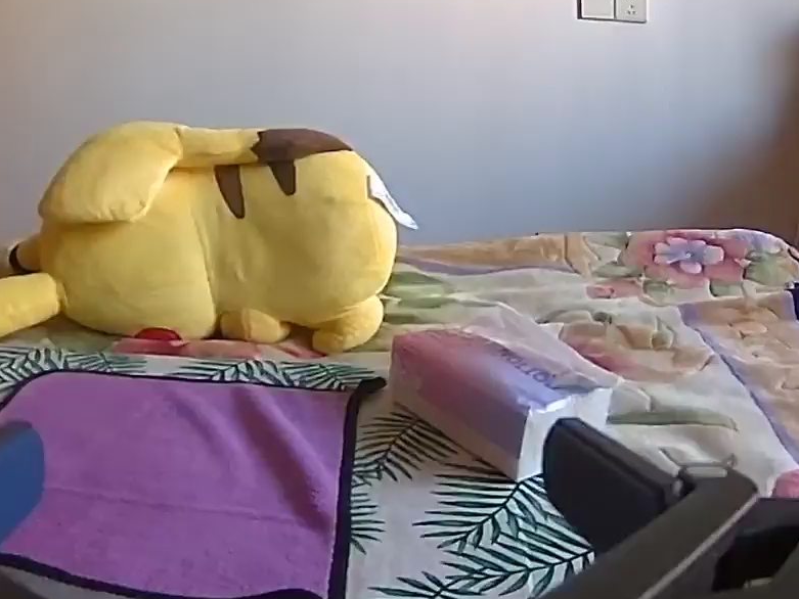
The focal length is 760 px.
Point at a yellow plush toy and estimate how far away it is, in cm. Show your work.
Location: (188, 230)
Endpoints: (166, 329), (171, 124)
Apparent span = √((171 - 166)² + (329 - 124)²) = 205 px
Physical span ≈ 21.5 cm
Distance from the camera = focal length × physical span / apparent span = 760 × 21.5 / 205 = 79.7 cm
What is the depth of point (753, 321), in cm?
76.9
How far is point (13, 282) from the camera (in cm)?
74.0
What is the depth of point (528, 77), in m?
1.666
